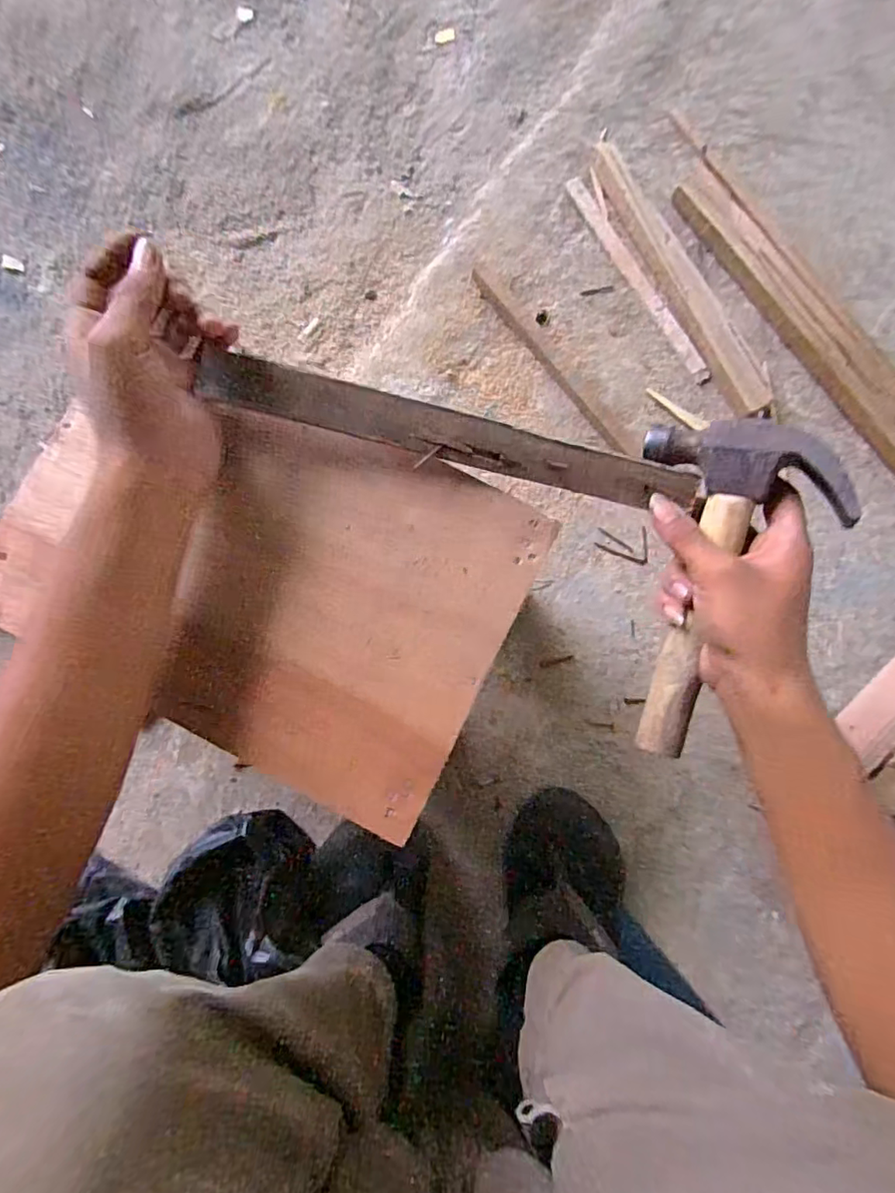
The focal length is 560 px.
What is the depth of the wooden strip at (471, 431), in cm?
34.6
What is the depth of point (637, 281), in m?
0.60
